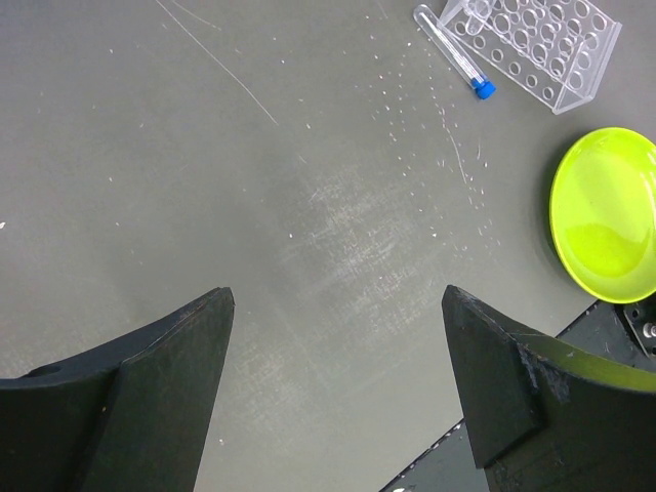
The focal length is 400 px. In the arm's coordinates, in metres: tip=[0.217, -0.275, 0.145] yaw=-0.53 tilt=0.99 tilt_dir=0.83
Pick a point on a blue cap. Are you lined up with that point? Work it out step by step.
Blue cap: pixel (484, 89)
Going straight down, the gripper lands at: (280, 290)
Gap right in the picture ≈ 0.157 m
Gap up in the picture ≈ 0.156 m
Picture right, in the arm's axes = (cos(yaw), sin(yaw)) = (cos(-0.53), sin(-0.53)) = (0.863, -0.506)
Picture up, in the arm's axes = (-sin(yaw), cos(yaw)) = (0.506, 0.863)
Move = gap right × picture right + gap up × picture up = 0.157 × (0.863, -0.506) + 0.156 × (0.506, 0.863) = (0.214, 0.055) m
Target = tip + move = (0.217, -0.275) + (0.214, 0.055) = (0.431, -0.220) m
Length of the move = √(0.214² + 0.055²) = 0.221 m
Lined up (within 0.02 m)? 0.221 ≥ 0.02, so no
